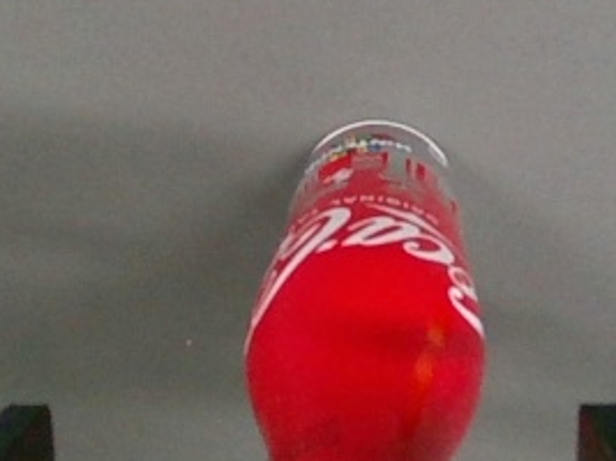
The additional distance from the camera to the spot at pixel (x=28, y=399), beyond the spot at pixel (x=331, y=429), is 18 centimeters.
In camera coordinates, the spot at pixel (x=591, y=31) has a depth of 27 centimeters.
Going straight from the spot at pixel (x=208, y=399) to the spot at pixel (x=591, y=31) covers 18 centimeters.
